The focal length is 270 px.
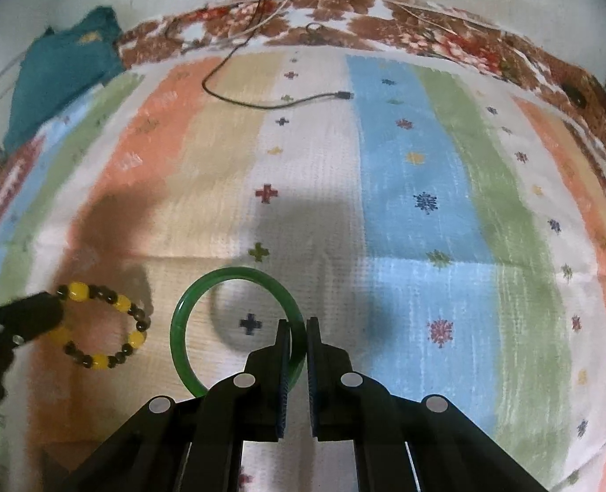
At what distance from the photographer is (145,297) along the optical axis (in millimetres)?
197

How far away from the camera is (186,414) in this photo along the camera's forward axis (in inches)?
2.46

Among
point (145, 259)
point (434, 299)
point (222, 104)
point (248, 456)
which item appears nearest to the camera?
point (248, 456)

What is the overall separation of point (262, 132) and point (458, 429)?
30.2cm

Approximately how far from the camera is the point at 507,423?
0.444 feet

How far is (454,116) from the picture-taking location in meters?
0.306

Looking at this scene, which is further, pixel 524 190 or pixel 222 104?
pixel 222 104

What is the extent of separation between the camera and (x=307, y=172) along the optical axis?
24.8 centimetres

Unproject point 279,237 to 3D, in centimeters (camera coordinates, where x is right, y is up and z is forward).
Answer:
(-1.9, 0.7, 21.6)

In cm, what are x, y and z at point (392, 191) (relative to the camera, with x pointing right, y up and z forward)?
(8.1, 5.0, 23.5)

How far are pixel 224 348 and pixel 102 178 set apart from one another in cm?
26.9

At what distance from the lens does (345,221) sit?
221mm

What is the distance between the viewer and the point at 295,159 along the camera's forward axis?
258mm

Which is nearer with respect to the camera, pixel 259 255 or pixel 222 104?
pixel 259 255

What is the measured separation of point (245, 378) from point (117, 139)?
38.9 centimetres

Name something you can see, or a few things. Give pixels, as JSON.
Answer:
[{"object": "green bangle", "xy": [237, 328]}]

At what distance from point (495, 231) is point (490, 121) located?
0.750ft

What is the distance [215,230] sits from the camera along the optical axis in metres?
0.223
